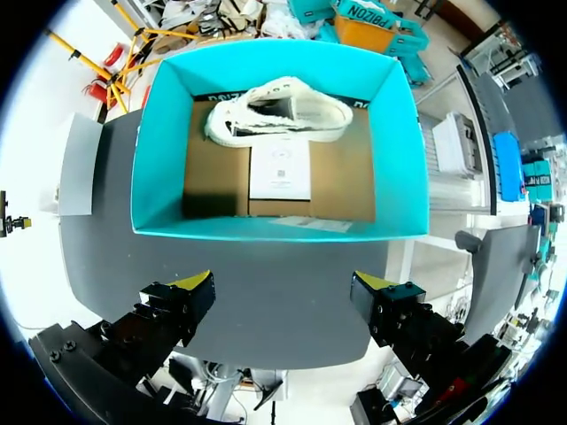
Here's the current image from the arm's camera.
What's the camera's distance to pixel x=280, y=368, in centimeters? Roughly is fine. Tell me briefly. About 36 centimeters.
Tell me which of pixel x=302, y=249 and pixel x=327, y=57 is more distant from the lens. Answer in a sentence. Pixel x=302, y=249, it's more distant.
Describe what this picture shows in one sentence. An overhead view shows two black robot grippers by a dark table with an open teal box holding a white shoe, in a cluttered room.
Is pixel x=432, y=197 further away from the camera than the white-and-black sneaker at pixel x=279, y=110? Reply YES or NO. YES
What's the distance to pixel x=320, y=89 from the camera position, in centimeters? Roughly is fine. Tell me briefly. 30 centimeters from the camera.
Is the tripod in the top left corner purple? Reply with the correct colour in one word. Yellow
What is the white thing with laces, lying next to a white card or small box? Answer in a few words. A sneaker
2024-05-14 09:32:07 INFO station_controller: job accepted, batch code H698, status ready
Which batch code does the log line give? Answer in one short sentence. The batch code is H698.
